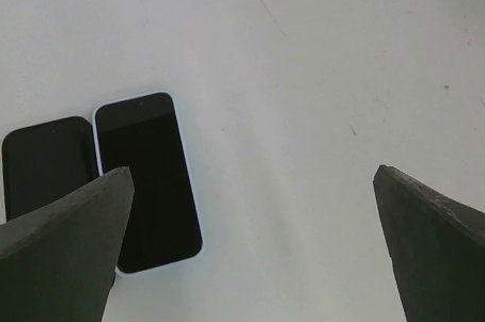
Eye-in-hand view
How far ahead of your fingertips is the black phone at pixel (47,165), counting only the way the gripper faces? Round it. 4 inches
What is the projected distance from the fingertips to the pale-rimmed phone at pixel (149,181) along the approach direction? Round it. 4 inches
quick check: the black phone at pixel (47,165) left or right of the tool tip Left
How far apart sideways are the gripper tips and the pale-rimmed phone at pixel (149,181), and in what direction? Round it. Left by 4 inches
